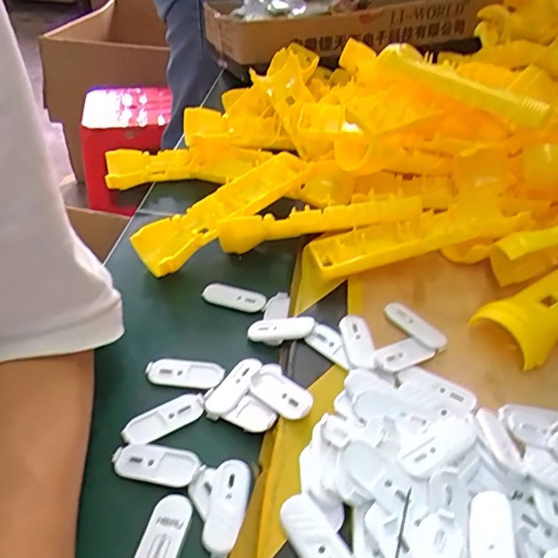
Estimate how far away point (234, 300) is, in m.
0.39
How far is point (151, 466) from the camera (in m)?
0.29
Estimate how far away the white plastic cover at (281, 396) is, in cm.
31.4
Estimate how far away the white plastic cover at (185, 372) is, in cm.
34.0
